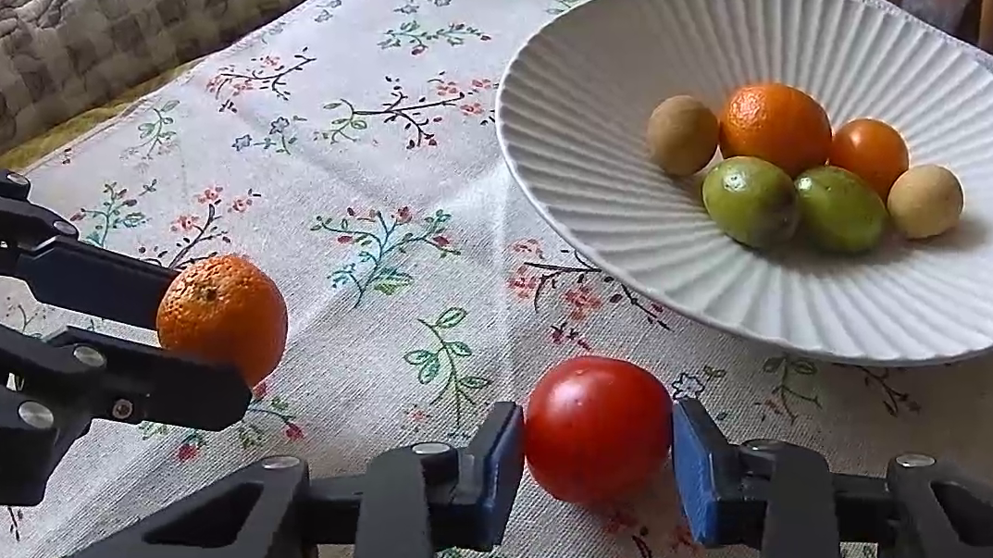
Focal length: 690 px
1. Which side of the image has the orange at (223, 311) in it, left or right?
left
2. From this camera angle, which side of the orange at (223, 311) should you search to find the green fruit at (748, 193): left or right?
right
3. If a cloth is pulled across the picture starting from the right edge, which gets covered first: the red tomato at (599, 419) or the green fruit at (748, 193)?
the green fruit
